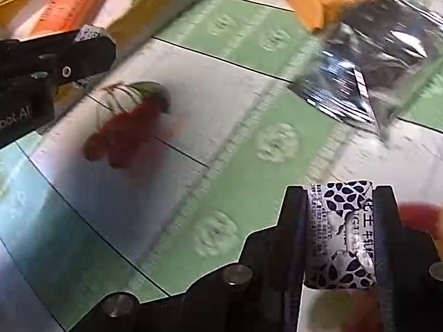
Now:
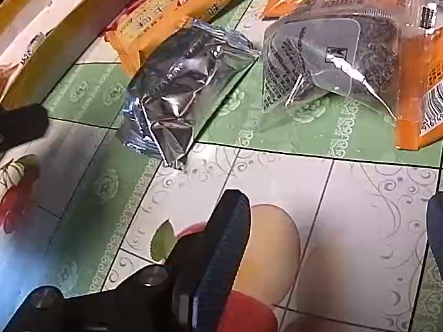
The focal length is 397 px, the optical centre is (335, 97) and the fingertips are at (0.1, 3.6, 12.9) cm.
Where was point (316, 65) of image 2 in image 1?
out of view
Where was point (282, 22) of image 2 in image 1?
out of view
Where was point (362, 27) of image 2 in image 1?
out of view
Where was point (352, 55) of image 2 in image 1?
out of view
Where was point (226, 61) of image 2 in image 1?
[435, 45]
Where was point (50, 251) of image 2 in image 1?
[189, 202]
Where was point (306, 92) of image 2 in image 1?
out of view
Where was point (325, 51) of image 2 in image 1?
out of view
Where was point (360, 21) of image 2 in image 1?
out of view
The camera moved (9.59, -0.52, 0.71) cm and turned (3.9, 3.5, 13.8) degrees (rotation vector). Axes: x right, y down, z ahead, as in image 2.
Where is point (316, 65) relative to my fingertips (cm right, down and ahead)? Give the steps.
Match in image 1: out of view, so can't triangulate
Estimated depth: about 16.7 cm
Right of the camera = (x - centre x) * depth / focal length = (316 - 335) * 16.7 / 397 = -0.8 cm
Down from the camera = (y - centre y) * depth / focal length = (65 - 97) * 16.7 / 397 = -1.3 cm
Offset = (right, down, depth) - fingertips = (-0.8, -1.3, 16.7) - (0.1, 3.6, 12.9) = (-0.9, -4.9, 3.8) cm
Between the fingers? no
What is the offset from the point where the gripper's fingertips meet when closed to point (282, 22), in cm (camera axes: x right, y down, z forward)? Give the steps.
Match in image 1: out of view, so can't triangulate
Estimated depth: about 18.5 cm
Right of the camera = (x - centre x) * depth / focal length = (282 - 335) * 18.5 / 397 = -2.5 cm
Down from the camera = (y - centre y) * depth / focal length = (22 - 97) * 18.5 / 397 = -3.5 cm
Offset = (right, down, depth) - fingertips = (-2.5, -3.5, 18.5) - (0.1, 3.6, 12.9) = (-2.6, -7.1, 5.6) cm
Between the fingers? no
